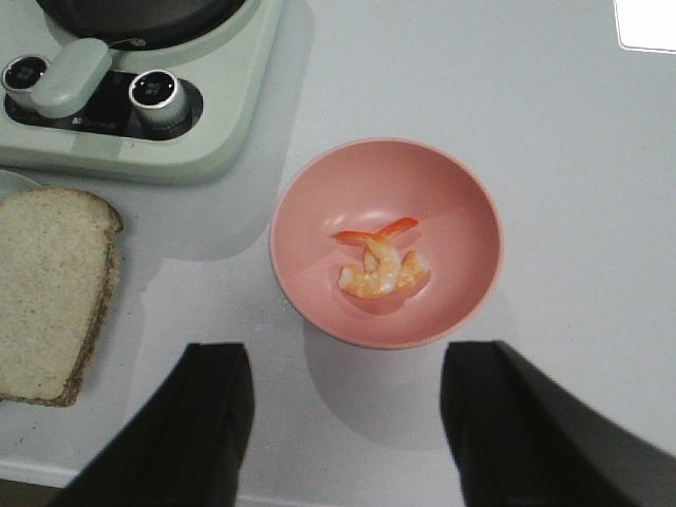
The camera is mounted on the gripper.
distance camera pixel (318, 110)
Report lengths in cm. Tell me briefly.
Pixel (318, 110) appears at a camera distance of 41.5 cm.
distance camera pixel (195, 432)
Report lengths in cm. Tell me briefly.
Pixel (195, 432) appears at a camera distance of 8.4 cm.
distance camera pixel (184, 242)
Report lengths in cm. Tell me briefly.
Pixel (184, 242) appears at a camera distance of 37.1 cm.
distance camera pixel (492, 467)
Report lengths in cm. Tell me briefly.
Pixel (492, 467) appears at a camera distance of 7.9 cm.
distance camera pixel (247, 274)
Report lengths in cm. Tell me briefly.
Pixel (247, 274) appears at a camera distance of 35.9 cm.
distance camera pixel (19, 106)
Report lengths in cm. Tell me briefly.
Pixel (19, 106) appears at a camera distance of 34.5 cm.
